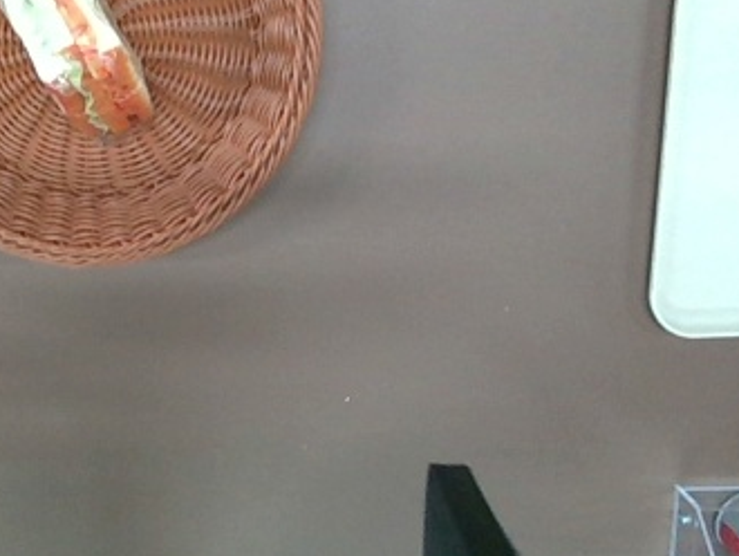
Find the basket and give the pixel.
<247, 97>
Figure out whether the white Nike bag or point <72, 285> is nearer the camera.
I can't answer that: there isn't a white Nike bag in the photo.
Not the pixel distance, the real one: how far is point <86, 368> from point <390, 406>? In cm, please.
22.7 cm
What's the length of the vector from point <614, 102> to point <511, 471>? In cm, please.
28.5 cm
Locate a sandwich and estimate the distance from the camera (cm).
<68, 21>, 44.2 cm
